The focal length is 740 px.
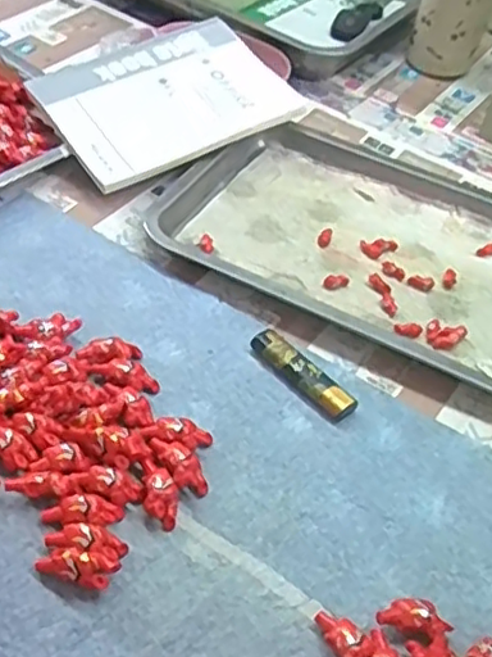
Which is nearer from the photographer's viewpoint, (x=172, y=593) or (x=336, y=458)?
(x=172, y=593)

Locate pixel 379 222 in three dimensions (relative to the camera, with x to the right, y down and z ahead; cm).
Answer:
(10.7, -8.4, 61.8)

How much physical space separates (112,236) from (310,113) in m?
0.254

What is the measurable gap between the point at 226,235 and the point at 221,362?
13.2cm

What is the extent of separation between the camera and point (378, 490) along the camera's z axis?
440 mm

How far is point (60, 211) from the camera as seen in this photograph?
0.583 meters

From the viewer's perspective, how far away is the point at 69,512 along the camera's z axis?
0.387m

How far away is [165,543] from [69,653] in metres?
0.077

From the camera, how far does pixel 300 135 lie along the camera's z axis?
674 millimetres

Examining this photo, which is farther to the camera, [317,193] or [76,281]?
[317,193]

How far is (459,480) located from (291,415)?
4.24 inches

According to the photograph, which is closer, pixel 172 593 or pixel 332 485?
pixel 172 593

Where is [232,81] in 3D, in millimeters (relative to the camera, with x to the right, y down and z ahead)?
(-13, -213, 669)

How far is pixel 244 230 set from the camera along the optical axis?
591 mm

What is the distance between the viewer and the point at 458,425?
0.484 m

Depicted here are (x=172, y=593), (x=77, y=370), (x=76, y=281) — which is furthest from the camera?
(x=76, y=281)

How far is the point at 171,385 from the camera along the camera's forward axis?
18.59 inches

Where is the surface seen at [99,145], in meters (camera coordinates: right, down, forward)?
(-0.119, -0.146, 0.606)

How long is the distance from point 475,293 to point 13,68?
0.445 m

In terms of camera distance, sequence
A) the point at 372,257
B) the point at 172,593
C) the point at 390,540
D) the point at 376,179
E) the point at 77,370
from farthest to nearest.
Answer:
the point at 376,179
the point at 372,257
the point at 77,370
the point at 390,540
the point at 172,593

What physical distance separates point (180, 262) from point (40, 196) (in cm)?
12.9

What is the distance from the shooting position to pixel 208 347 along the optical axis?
49.9 cm

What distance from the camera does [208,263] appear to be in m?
0.536
